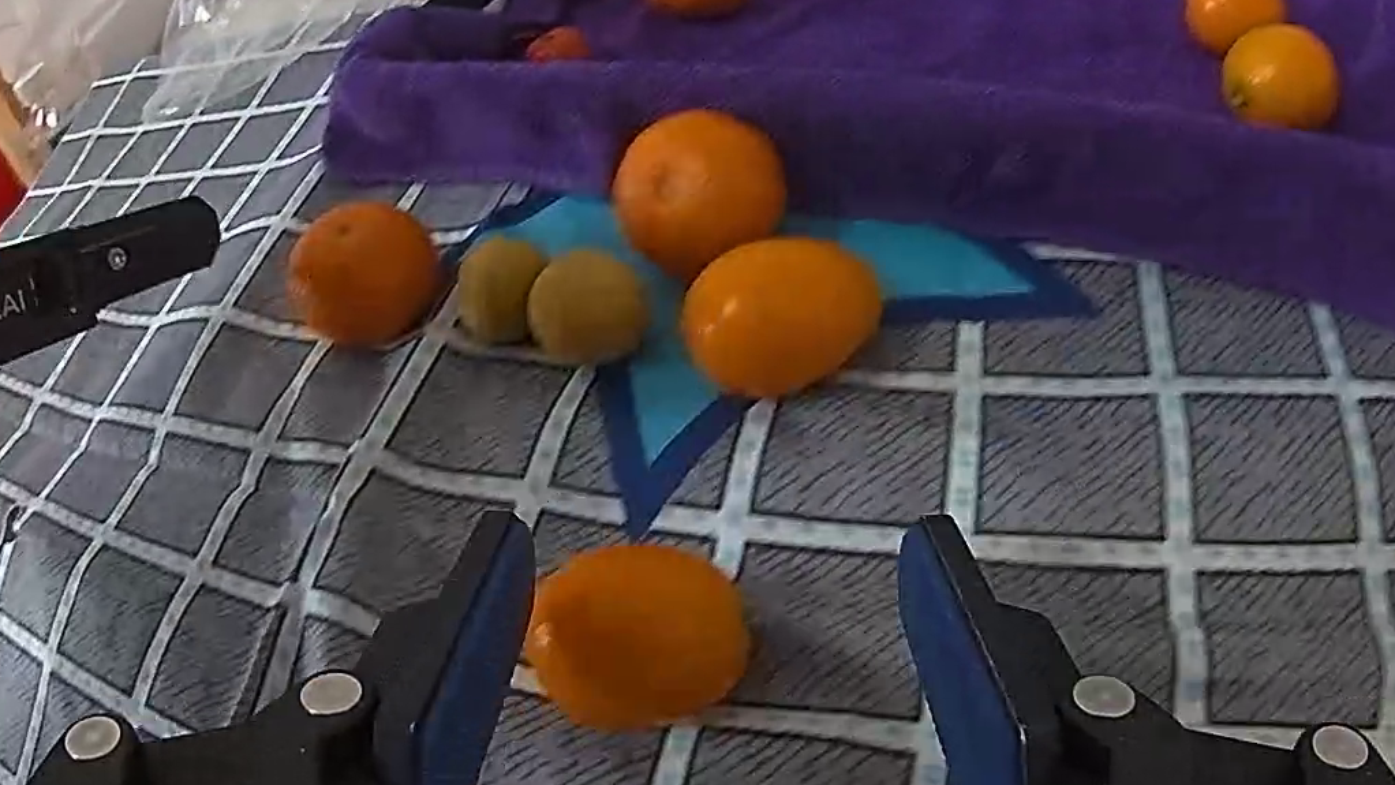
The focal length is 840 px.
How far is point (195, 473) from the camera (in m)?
0.188
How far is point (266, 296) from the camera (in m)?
0.229
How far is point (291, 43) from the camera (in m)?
0.347
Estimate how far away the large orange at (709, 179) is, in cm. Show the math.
True size ≈ 3.9 cm
Endpoints: (623, 229), (772, 144)
Apparent size = √((772 - 623)² + (229 - 144)²) = 172 px
Depth = focal length · true size / apparent size = 840 · 3.9 / 172 = 19.0 cm
